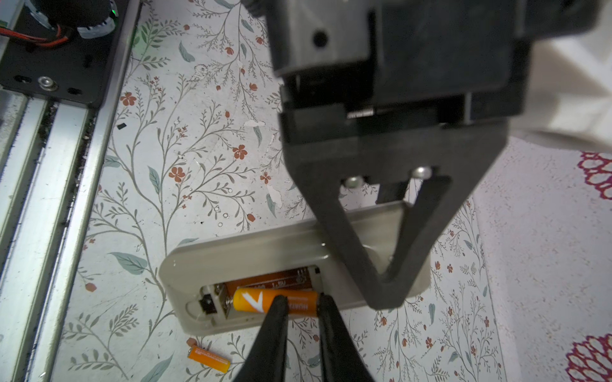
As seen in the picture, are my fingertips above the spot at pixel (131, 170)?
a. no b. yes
a
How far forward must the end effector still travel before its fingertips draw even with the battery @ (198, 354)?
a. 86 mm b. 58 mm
b
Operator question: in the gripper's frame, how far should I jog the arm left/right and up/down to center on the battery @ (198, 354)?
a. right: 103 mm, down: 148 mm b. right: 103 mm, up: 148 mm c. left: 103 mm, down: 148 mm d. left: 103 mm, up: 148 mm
c
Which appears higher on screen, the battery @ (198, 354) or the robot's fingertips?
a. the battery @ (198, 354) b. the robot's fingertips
b
